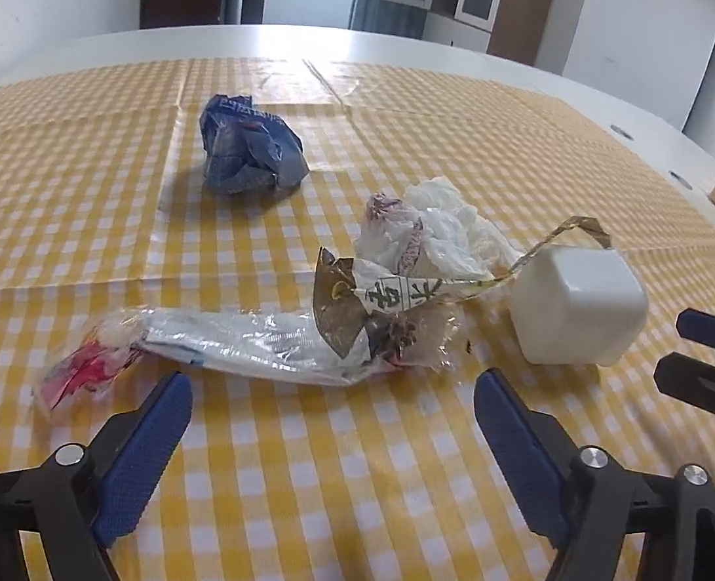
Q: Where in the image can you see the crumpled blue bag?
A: 250,151
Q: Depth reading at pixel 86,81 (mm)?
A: 431
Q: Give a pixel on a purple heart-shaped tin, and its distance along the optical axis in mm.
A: Can't see any purple heart-shaped tin.
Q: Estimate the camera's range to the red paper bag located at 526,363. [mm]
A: No red paper bag in this image.
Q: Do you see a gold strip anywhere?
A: Yes.
